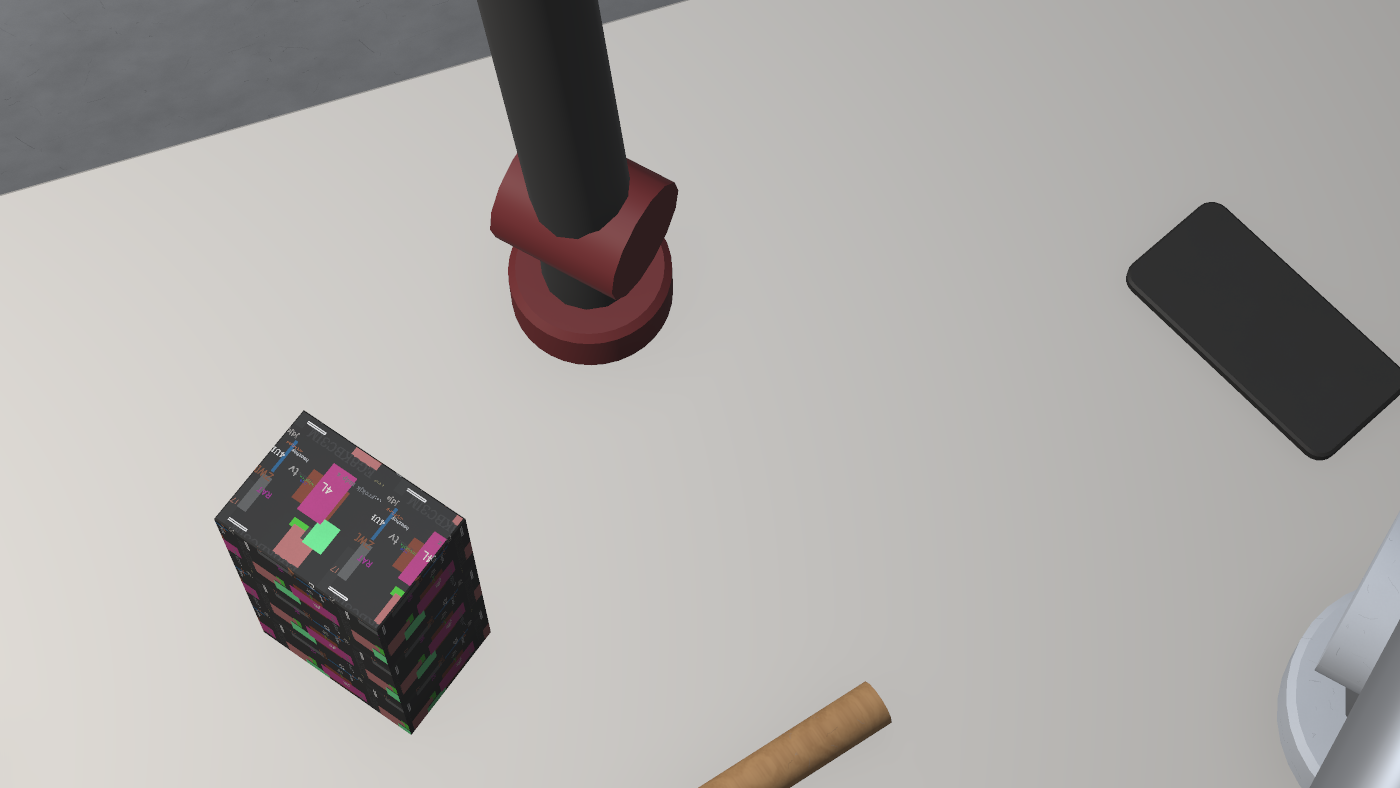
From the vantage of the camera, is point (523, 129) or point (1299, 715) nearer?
point (523, 129)

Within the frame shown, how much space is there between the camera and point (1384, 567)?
1.32 meters

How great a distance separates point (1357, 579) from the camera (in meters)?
1.52

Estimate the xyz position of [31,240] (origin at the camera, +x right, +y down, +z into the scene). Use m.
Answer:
(-0.363, -0.083, 1.602)

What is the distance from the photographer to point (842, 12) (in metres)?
1.66

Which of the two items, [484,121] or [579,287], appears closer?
[579,287]

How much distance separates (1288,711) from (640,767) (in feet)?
1.06

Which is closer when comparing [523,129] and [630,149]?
[523,129]

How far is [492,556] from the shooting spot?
1.53 meters

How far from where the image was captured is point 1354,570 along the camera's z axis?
152.1 cm

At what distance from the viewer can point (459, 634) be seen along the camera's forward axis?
146.2 cm

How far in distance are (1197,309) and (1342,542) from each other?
14.6 centimetres

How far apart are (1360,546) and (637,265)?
401mm

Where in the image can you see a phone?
(1265, 330)

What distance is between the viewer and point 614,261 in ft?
4.79

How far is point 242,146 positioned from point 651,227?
271 millimetres

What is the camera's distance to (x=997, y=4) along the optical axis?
165.6 cm

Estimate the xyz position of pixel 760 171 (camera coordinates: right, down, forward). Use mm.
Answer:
(33, -122, 1615)
